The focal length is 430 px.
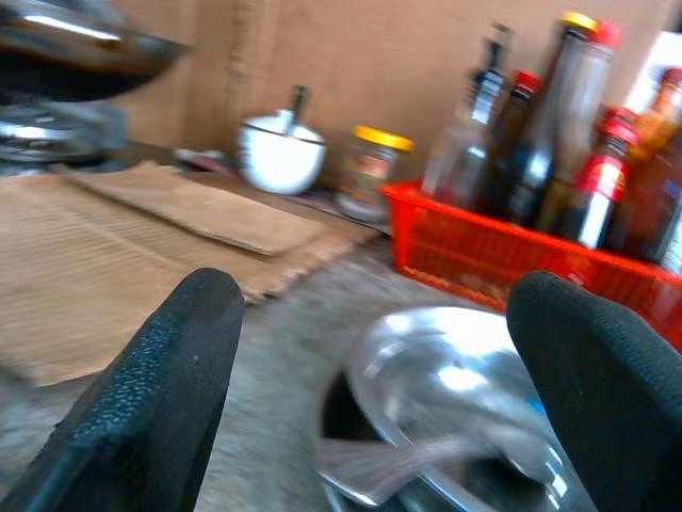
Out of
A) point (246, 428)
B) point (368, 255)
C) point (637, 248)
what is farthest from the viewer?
point (368, 255)

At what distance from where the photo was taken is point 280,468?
6.92 inches

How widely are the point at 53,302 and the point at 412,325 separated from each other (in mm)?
196

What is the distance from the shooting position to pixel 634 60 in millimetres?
486

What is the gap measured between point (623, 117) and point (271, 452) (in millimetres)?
391

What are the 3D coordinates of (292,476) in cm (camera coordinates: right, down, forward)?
(-2.0, 9.0, 17.4)

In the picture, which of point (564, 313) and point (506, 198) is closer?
point (564, 313)

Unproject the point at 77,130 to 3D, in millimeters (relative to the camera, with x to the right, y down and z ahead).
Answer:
(-340, -155, 555)

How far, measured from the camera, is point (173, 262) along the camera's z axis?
1.048ft

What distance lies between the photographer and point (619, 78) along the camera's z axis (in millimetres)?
493

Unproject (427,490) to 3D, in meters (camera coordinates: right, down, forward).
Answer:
(0.025, 0.069, 0.125)

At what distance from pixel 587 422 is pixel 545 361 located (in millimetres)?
14

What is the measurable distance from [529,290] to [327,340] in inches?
7.96

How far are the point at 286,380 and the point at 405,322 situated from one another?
71 millimetres

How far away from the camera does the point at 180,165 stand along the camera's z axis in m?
0.651

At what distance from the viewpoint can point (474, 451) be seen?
15.2 centimetres

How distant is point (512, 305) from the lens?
0.323 ft

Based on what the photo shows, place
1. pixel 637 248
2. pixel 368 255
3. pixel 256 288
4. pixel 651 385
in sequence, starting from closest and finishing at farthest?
pixel 651 385, pixel 256 288, pixel 637 248, pixel 368 255

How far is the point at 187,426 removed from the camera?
0.067m

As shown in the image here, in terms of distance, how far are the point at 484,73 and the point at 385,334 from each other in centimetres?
29.2

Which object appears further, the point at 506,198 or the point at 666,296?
the point at 506,198

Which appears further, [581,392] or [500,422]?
[500,422]

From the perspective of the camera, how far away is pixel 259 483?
0.547 ft
